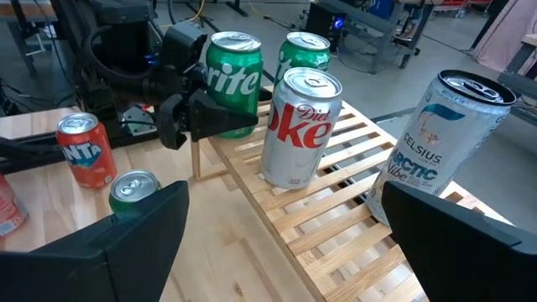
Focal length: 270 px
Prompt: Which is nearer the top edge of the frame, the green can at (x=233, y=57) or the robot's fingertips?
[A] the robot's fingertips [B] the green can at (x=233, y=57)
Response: [B] the green can at (x=233, y=57)

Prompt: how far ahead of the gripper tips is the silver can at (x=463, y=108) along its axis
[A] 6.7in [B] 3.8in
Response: [B] 3.8in

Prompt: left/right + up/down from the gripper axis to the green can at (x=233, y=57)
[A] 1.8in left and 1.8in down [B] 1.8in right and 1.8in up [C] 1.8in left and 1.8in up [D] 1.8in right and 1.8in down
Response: [C] 1.8in left and 1.8in up

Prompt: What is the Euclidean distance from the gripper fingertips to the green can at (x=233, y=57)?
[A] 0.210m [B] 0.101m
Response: [A] 0.210m

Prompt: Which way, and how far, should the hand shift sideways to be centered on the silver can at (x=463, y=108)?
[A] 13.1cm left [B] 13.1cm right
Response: [B] 13.1cm right

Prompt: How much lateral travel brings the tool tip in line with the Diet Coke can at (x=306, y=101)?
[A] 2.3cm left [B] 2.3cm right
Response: [B] 2.3cm right

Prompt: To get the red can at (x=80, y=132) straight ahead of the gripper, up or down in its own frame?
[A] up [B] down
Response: [B] down

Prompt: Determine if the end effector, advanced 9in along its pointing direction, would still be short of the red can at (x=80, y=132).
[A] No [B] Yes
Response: [B] Yes

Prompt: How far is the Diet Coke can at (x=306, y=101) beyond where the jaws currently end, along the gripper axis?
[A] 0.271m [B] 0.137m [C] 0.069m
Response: [B] 0.137m

